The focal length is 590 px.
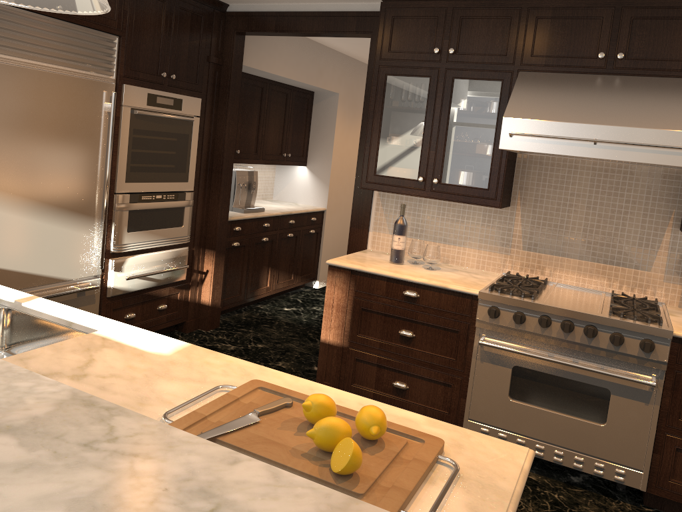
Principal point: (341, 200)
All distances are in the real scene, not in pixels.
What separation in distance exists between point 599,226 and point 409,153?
1.20 m

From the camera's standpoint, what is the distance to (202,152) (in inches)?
179

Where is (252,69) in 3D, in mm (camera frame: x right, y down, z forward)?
(-748, -1113, 4987)

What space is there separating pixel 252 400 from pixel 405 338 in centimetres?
198

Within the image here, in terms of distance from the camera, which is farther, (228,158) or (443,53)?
(228,158)

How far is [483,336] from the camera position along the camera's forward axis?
3.16 meters

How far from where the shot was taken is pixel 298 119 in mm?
6300

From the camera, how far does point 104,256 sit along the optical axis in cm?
375

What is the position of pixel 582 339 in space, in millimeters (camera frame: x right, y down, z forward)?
(1194, 685, 2908)

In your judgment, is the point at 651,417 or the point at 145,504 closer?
the point at 145,504

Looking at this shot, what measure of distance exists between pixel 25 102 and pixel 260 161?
2.73 m

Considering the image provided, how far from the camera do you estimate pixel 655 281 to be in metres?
3.34

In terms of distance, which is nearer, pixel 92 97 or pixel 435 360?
pixel 435 360

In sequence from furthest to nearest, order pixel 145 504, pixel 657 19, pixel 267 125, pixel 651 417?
pixel 267 125 → pixel 657 19 → pixel 651 417 → pixel 145 504

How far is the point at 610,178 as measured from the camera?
343 cm

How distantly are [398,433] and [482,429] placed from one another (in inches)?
78.1

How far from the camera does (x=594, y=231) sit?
11.4 feet

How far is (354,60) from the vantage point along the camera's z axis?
660 cm

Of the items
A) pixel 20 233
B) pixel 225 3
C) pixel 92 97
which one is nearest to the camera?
pixel 20 233

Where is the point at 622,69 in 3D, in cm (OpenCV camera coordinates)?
(149, -69, 311)

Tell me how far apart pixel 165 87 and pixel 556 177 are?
8.74 ft

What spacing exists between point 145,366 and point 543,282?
2610 mm

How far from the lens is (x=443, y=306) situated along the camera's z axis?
327 centimetres
